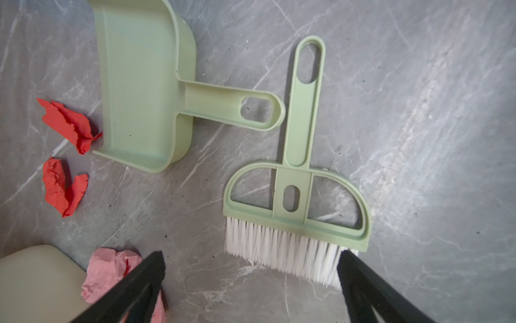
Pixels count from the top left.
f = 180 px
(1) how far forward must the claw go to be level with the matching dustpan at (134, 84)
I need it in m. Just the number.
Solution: 0.116
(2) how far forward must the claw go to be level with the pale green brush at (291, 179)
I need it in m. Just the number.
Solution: 0.054
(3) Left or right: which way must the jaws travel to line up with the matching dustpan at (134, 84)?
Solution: left
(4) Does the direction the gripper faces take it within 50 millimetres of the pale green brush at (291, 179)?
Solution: Yes
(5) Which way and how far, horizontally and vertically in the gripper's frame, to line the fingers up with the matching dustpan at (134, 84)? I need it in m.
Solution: 0.105 left, 0.070 up
